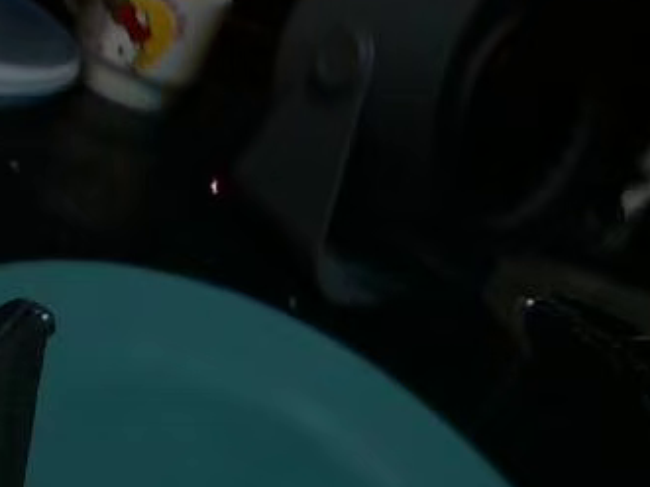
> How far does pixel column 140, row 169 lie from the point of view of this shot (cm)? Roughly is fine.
43
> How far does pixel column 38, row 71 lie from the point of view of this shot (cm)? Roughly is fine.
43
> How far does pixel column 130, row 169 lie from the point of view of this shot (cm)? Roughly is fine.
42
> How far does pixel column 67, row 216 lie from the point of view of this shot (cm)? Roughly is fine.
34
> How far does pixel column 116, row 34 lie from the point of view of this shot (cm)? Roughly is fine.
47
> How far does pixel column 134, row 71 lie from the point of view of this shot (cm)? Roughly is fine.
48
